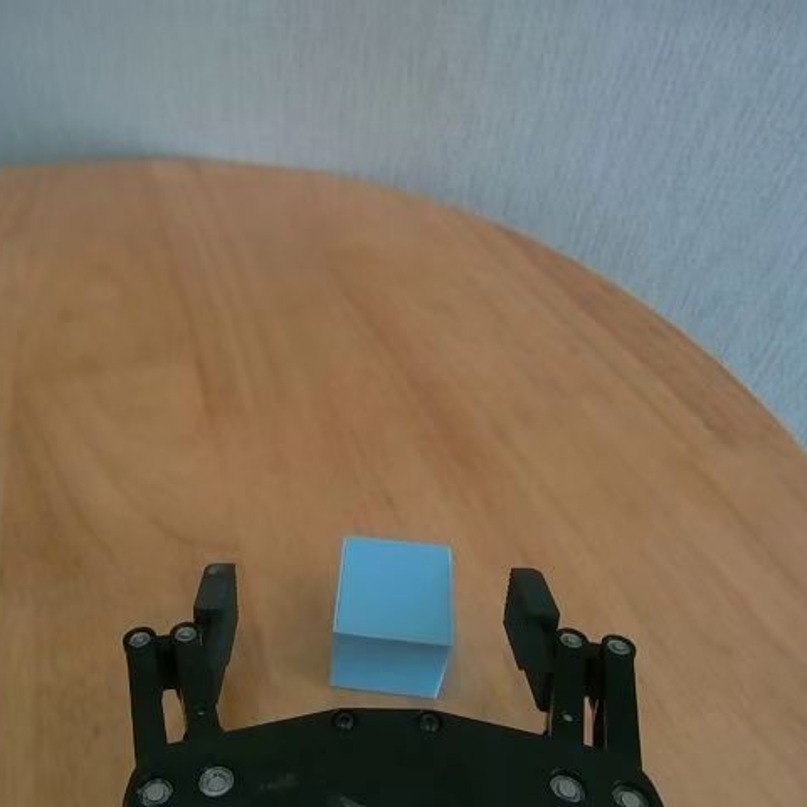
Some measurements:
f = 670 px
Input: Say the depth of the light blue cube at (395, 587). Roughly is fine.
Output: It's about 17cm away.
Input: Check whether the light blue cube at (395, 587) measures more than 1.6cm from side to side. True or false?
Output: True.
